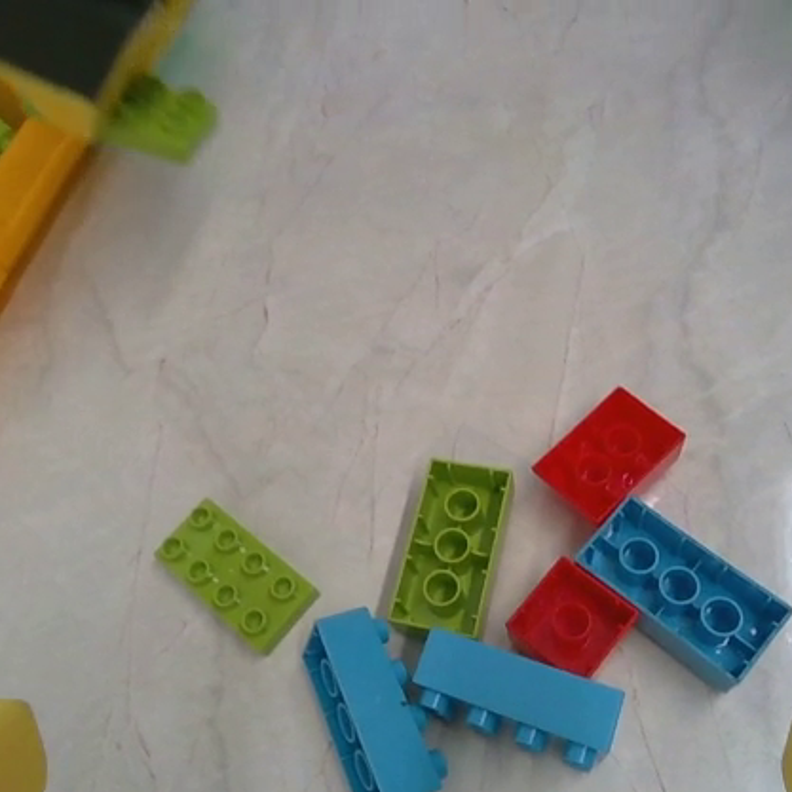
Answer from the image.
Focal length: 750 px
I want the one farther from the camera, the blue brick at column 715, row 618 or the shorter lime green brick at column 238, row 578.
shorter lime green brick
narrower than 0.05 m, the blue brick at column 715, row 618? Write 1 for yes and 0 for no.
1
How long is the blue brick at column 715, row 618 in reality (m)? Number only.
0.063
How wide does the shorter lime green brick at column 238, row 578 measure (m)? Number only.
0.030
